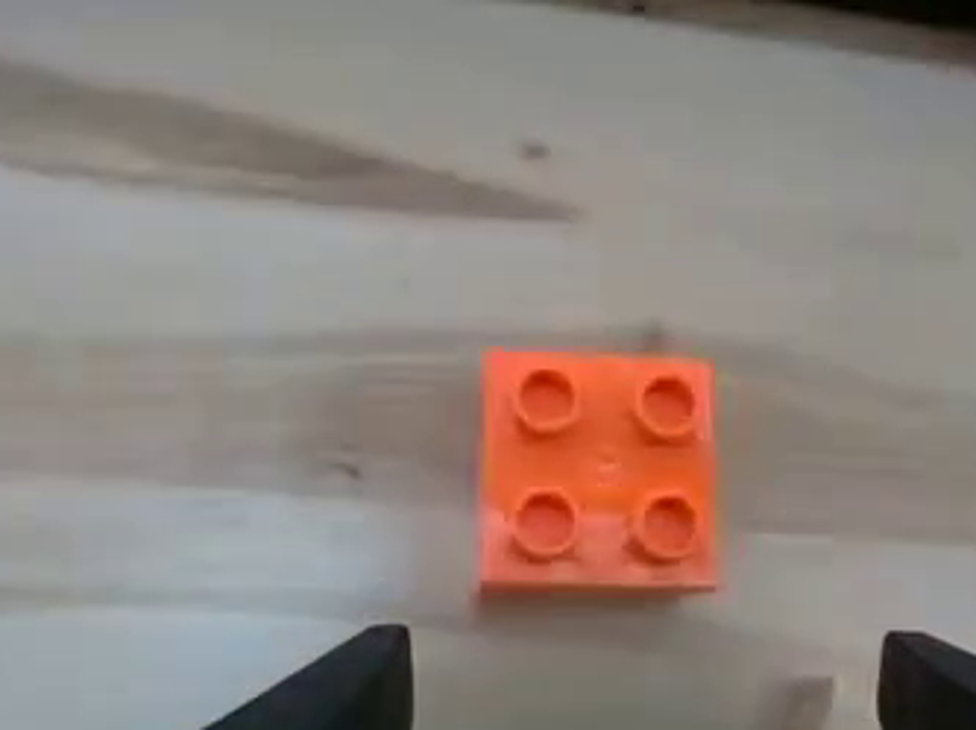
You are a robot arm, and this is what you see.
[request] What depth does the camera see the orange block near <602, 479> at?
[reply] ~5.0in
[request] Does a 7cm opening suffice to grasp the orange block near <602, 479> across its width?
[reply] yes
